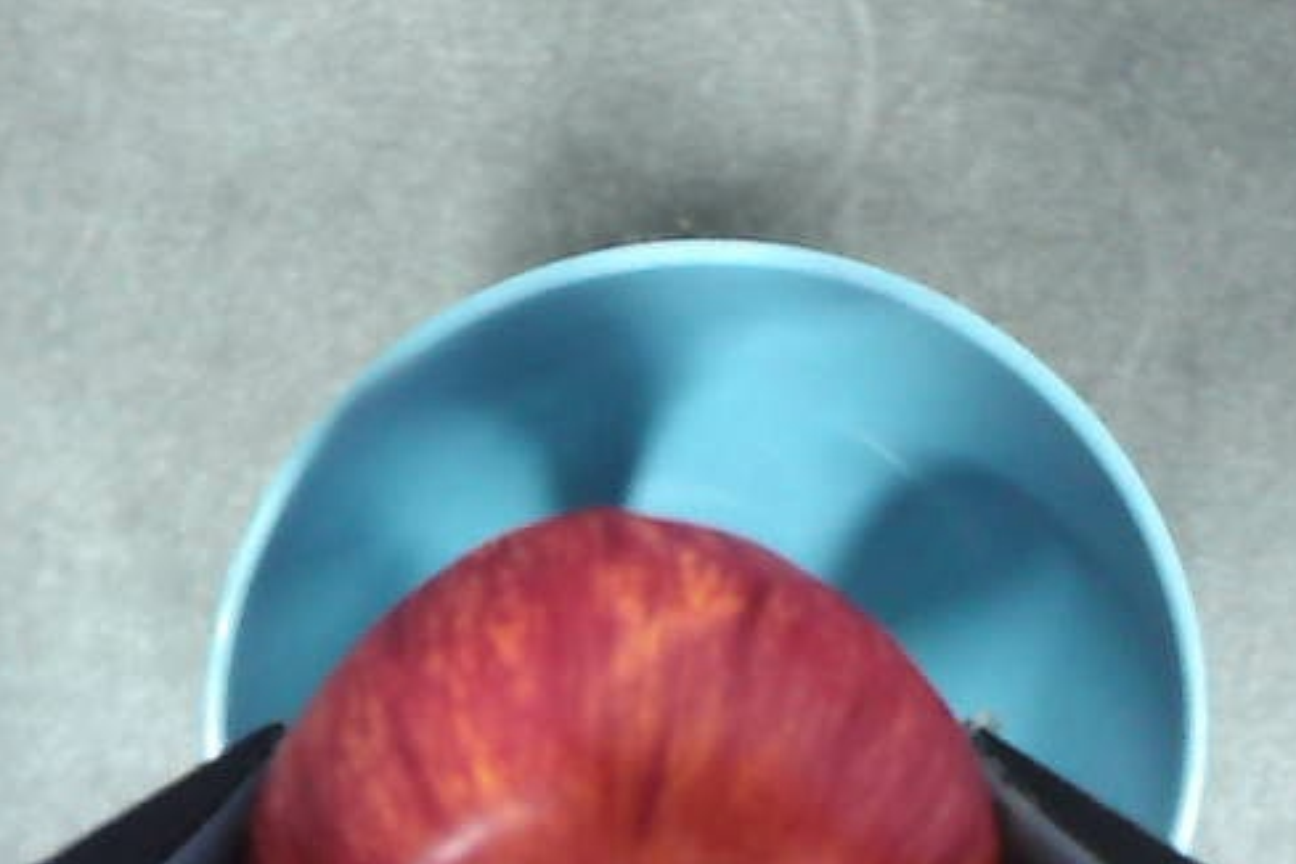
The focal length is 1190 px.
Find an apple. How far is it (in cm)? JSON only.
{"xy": [624, 799], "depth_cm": 8.9}
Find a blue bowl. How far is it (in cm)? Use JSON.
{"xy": [801, 401], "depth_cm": 18.1}
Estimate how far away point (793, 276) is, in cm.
14.8
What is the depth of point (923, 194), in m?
0.196
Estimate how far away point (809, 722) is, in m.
0.093
